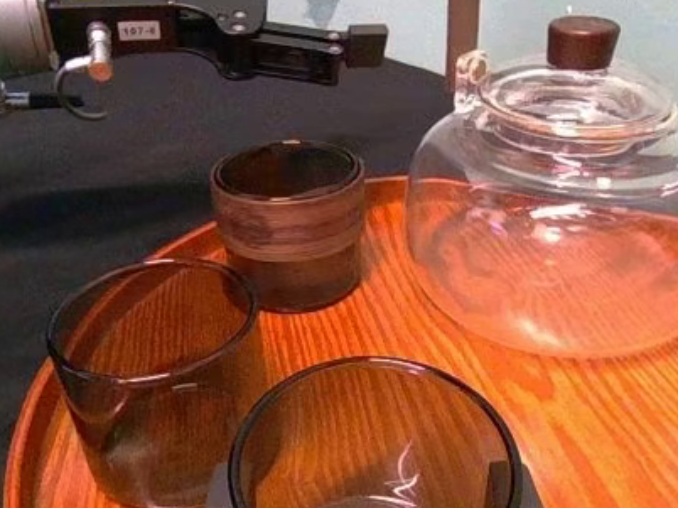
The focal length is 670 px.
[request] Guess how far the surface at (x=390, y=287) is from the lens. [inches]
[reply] 12.7
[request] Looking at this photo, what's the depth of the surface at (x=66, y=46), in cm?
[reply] 30.0
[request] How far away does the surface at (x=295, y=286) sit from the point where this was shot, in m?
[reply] 0.300
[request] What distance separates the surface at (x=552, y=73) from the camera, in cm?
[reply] 26.8
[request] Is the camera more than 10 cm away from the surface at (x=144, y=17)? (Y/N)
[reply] Y
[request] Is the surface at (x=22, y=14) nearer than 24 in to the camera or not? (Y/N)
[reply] Y
